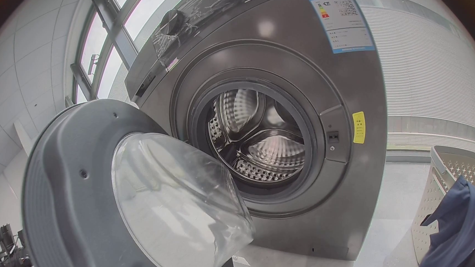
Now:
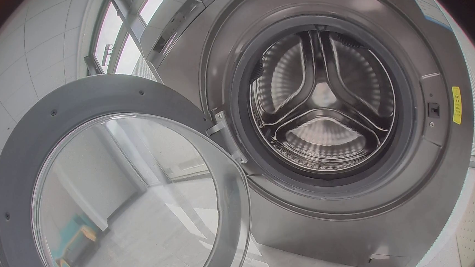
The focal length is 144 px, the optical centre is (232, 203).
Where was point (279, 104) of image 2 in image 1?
[240, 126]
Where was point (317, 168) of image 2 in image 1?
[262, 180]
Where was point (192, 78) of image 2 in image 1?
[166, 119]
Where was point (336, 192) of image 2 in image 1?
[269, 199]
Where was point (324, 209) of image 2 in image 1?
[264, 210]
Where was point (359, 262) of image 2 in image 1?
[307, 251]
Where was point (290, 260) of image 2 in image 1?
[255, 251]
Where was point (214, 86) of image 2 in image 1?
[181, 127]
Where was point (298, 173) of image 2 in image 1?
[247, 185]
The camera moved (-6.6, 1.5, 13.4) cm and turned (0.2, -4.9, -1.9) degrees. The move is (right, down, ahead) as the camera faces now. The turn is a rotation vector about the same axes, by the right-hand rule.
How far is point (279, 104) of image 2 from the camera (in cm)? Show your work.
Same point in image 1: (240, 126)
Lens distortion: too large to triangulate
Estimated depth ≈ 43.6 cm
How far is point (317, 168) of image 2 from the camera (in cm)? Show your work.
Same point in image 1: (262, 180)
Lens distortion: too large to triangulate
Estimated depth ≈ 30.7 cm
